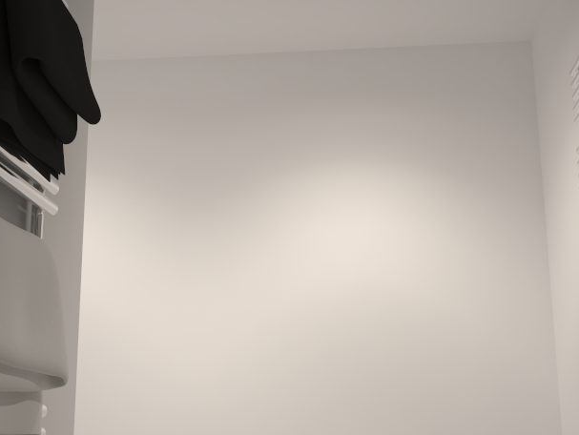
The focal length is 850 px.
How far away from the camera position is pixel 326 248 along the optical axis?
2.93 m

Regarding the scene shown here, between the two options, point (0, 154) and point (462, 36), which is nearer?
point (0, 154)

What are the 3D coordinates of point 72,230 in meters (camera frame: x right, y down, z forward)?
(-0.41, 0.02, 1.58)

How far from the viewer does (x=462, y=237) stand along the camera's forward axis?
2892 mm

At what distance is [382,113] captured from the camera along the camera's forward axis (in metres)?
3.03

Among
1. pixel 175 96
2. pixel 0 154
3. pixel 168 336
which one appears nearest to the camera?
pixel 0 154

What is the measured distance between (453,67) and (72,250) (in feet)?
6.16

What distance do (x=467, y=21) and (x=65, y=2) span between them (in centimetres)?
178

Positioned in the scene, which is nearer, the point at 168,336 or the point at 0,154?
the point at 0,154

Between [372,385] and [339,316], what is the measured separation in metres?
0.26

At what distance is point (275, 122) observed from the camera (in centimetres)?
306

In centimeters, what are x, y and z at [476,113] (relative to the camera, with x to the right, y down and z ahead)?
(66, -37, 300)

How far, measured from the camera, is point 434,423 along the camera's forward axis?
9.00 ft

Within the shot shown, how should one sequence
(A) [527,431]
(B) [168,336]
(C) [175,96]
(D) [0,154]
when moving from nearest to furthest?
1. (D) [0,154]
2. (A) [527,431]
3. (B) [168,336]
4. (C) [175,96]

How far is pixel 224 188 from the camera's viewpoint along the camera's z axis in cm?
301

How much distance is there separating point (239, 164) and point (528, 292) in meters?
1.10

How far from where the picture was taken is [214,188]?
119 inches

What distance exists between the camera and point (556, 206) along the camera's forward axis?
2.71 m

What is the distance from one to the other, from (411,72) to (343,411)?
1.23m

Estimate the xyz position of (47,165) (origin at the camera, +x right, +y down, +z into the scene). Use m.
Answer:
(-0.36, -0.08, 1.26)

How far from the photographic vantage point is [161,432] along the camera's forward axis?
2816 millimetres

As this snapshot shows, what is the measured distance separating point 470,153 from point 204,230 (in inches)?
38.3
